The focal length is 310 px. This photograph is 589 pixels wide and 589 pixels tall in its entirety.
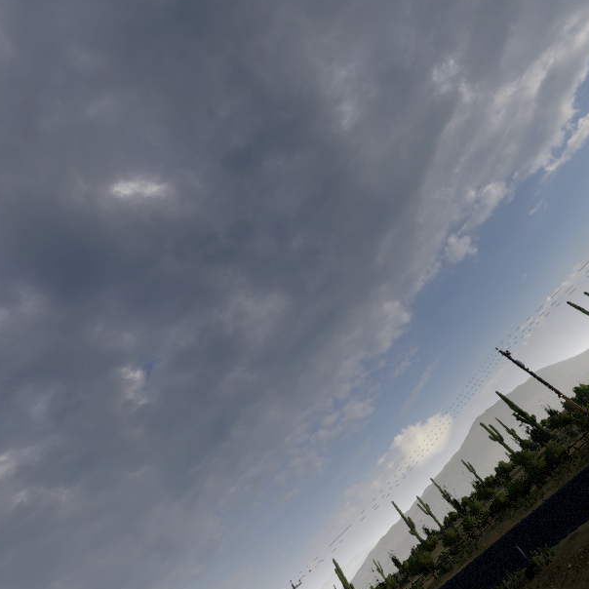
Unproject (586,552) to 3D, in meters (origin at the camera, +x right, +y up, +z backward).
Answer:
(9.95, -8.79, -10.23)

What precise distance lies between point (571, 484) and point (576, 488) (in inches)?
70.5

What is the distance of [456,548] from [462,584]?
11084mm

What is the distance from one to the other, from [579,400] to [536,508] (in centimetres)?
3413

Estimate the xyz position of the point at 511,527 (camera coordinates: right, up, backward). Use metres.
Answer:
(15.23, -16.31, -21.19)

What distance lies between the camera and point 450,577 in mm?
23526

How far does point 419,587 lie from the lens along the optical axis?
89.6ft

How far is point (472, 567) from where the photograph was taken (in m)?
20.4

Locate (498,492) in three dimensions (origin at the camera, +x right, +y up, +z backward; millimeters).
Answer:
(28093, -27274, -41617)

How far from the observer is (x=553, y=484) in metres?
21.0

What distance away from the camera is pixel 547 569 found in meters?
11.6

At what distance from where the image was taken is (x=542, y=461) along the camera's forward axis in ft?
78.7

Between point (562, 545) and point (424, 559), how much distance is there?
28.6m

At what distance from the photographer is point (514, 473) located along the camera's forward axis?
4536cm

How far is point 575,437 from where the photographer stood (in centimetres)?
2937

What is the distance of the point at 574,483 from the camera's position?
57.0 feet

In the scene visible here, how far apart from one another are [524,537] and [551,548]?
16.2 ft

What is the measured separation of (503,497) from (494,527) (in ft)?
8.20
